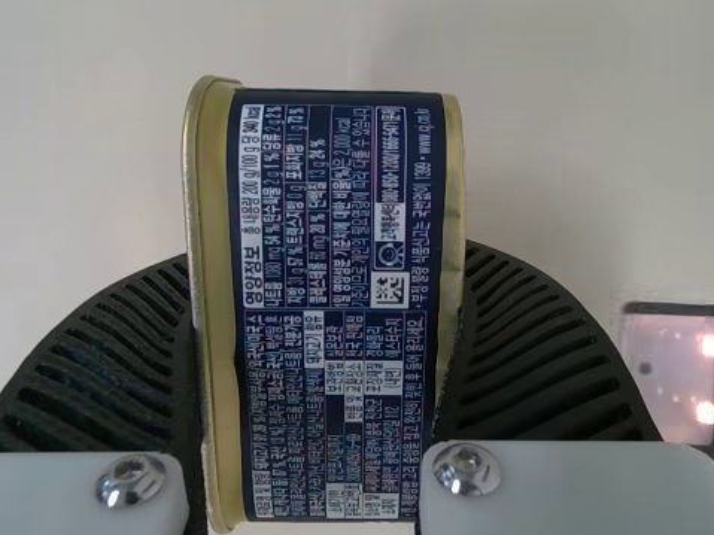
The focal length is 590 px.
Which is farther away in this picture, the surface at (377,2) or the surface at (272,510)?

the surface at (377,2)

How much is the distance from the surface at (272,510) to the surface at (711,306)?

16.9 centimetres

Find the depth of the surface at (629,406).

7.8 centimetres

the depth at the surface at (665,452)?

6.4 centimetres

